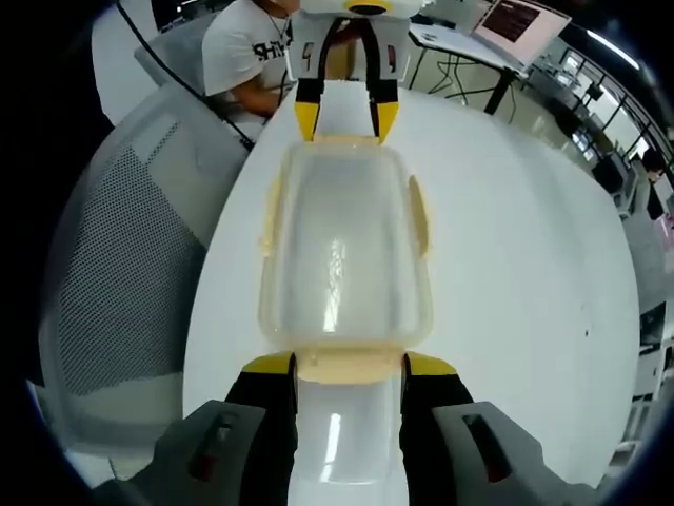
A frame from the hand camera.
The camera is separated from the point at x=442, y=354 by 19.5 cm.
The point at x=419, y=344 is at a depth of 19.6 cm.
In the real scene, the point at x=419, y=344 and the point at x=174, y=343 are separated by 28.2 cm, point to point.
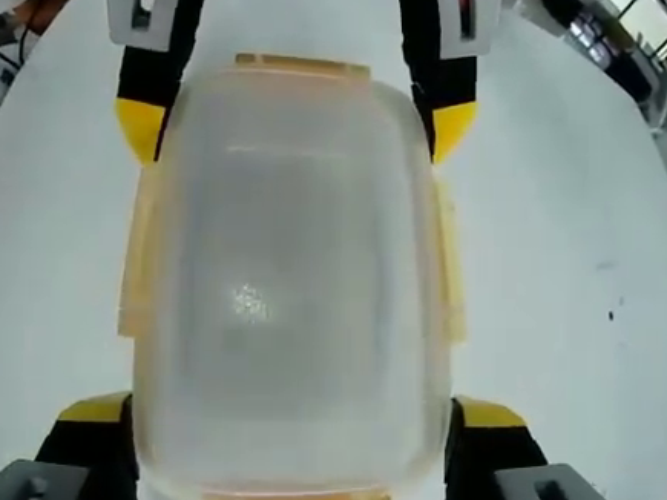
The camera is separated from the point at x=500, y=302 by 20.5 cm.
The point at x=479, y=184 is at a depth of 23.0 cm.
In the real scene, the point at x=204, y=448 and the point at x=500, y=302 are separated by 20.1 cm, point to point.
